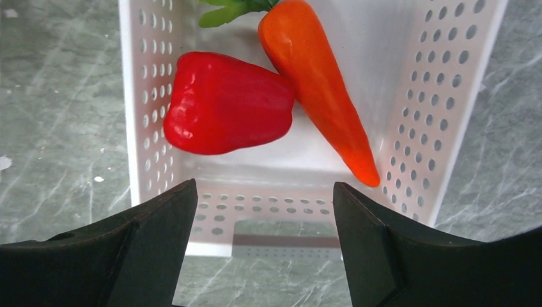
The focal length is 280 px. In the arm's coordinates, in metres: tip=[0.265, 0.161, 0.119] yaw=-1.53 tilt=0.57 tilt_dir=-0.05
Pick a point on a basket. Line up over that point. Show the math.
Basket: pixel (413, 45)
Going straight down, the gripper lands at: (263, 136)
Offset right in the picture ≈ 0.121 m
Offset up in the picture ≈ 0.079 m
Picture right, in the arm's axes = (cos(yaw), sin(yaw)) = (cos(-1.53), sin(-1.53)) = (0.041, -0.999)
Picture up, in the arm's axes = (-sin(yaw), cos(yaw)) = (0.999, 0.041)
Move = offset right * picture right + offset up * picture up = 0.121 * (0.041, -0.999) + 0.079 * (0.999, 0.041) = (0.084, -0.118) m
New position = tip + move = (0.265, 0.161) + (0.084, -0.118) = (0.349, 0.043) m
Length of the move = sqrt(0.084^2 + (-0.118)^2) = 0.145 m
Lined up before the move (within 0.02 m)? 0.145 >= 0.02, so no
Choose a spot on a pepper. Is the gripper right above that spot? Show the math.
Pepper: pixel (228, 115)
Going straight down, the gripper lands at: (263, 136)
Offset right in the picture ≈ -0.023 m
Offset up in the picture ≈ 0.032 m
Picture right, in the arm's axes = (cos(yaw), sin(yaw)) = (cos(-1.53), sin(-1.53)) = (0.041, -0.999)
Picture up, in the arm's axes = (-sin(yaw), cos(yaw)) = (0.999, 0.041)
Move = offset right * picture right + offset up * picture up = -0.023 * (0.041, -0.999) + 0.032 * (0.999, 0.041) = (0.031, 0.024) m
New position = tip + move = (0.265, 0.161) + (0.031, 0.024) = (0.296, 0.185) m
Length of the move = sqrt(0.031^2 + 0.024^2) = 0.039 m
Lined up (within 0.02 m)? 0.039 >= 0.02, so no
